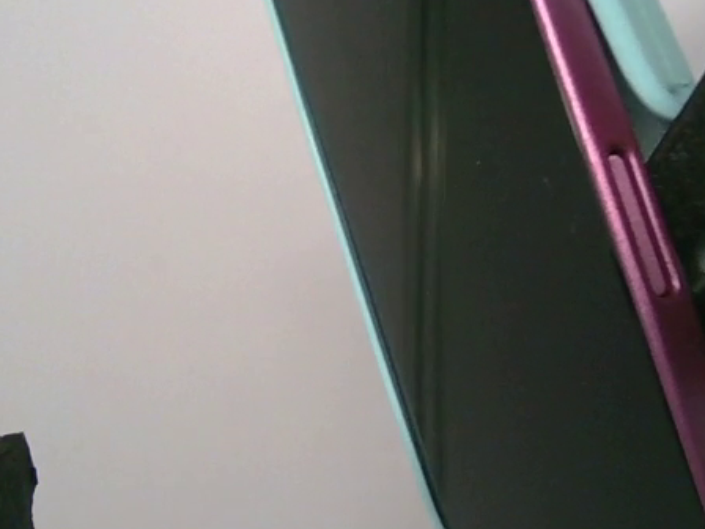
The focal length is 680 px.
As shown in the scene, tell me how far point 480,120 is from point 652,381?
4.2cm

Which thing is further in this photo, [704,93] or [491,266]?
[491,266]

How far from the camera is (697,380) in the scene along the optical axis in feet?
0.263

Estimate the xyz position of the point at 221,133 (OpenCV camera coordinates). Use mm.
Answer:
(-69, -69, 354)

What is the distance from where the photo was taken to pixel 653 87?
0.079 metres

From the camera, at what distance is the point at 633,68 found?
0.080m

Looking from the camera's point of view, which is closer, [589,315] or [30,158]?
[589,315]

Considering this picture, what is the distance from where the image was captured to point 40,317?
0.405m

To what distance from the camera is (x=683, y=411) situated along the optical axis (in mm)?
80

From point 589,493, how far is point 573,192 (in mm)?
47

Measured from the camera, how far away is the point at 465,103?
10.2 centimetres

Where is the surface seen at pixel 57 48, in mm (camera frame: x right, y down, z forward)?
(-155, -114, 347)

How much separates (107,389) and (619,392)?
381mm

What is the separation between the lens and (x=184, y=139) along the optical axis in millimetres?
358

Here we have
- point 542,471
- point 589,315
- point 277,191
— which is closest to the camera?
point 589,315

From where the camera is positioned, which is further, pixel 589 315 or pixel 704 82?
pixel 589 315

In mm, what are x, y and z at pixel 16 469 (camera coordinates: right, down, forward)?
(-45, 28, 92)

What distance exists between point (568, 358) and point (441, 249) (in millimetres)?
34

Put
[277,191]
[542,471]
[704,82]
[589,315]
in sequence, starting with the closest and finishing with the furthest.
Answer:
[704,82] → [589,315] → [542,471] → [277,191]

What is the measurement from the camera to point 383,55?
12.2 centimetres

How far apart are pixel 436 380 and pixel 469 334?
23mm

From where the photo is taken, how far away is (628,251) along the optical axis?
0.080m
